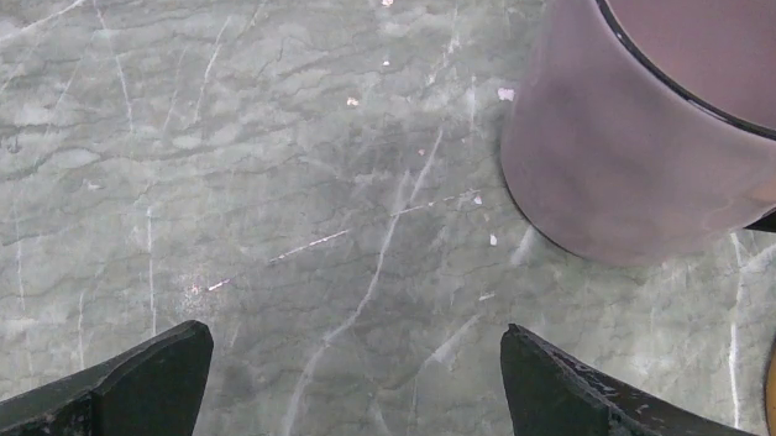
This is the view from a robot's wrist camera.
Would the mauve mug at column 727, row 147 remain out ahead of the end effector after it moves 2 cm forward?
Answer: no
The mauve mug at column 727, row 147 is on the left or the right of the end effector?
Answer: Right, judging by the image.
